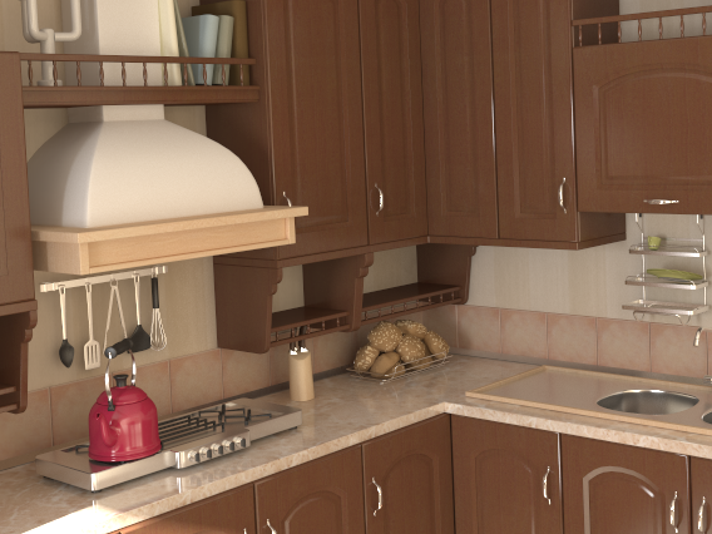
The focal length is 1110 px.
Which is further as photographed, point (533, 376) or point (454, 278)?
point (454, 278)

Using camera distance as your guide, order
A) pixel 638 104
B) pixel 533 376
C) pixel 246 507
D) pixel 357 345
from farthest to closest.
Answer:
pixel 357 345
pixel 533 376
pixel 638 104
pixel 246 507

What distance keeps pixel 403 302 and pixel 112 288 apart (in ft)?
3.55

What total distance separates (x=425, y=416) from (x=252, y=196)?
87 centimetres

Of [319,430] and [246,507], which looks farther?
[319,430]

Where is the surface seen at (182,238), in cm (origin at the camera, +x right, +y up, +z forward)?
(-45, 8, 294)

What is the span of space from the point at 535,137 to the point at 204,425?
135cm

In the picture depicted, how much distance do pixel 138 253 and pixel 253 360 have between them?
933 mm

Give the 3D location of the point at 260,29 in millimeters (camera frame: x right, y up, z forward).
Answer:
(-284, 702, 3268)

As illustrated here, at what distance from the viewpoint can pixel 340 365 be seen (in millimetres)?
3985

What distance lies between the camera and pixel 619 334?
3709 millimetres

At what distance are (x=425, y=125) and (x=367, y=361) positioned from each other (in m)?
0.83

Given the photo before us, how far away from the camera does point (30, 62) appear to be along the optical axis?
277cm

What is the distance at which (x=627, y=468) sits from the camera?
3075mm

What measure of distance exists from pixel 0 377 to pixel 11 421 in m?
0.23

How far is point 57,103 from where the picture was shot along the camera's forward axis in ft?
9.27

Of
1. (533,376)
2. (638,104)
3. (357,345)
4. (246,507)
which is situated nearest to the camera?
(246,507)

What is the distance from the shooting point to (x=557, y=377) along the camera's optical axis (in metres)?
3.70

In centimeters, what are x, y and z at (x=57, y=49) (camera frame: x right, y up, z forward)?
(-83, 60, 310)

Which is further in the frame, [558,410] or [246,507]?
[558,410]

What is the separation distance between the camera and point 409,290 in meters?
4.09

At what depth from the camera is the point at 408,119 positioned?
3.74 metres

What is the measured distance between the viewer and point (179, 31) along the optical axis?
314 cm
